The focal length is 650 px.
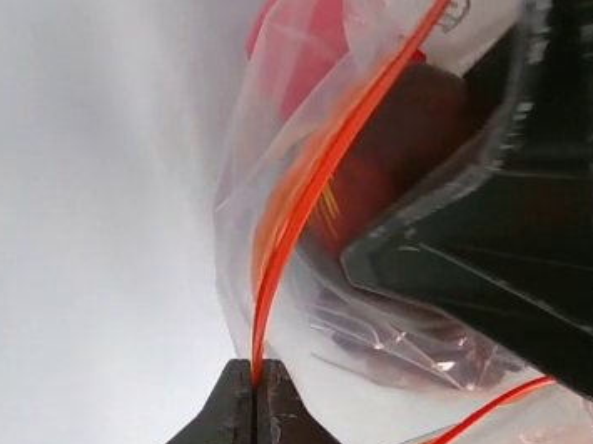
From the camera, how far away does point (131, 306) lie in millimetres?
314

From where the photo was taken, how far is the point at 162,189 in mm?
318

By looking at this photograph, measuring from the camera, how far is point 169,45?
32.1 centimetres

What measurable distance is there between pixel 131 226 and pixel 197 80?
7.8 cm

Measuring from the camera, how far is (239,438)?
9.6cm

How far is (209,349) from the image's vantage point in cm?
32.4

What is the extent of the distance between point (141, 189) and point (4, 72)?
0.08 meters

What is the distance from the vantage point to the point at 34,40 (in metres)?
0.30

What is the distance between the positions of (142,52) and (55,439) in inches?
7.55

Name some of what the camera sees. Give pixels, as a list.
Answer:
- bag (391, 126)

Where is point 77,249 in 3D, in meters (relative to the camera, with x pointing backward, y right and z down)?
(-0.306, -0.105, 0.013)

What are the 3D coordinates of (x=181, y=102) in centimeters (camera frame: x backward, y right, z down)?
(-32.2, -5.7, -5.8)

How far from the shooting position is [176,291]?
32.1cm

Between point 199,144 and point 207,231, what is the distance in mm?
42

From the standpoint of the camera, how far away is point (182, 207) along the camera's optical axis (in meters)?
0.32
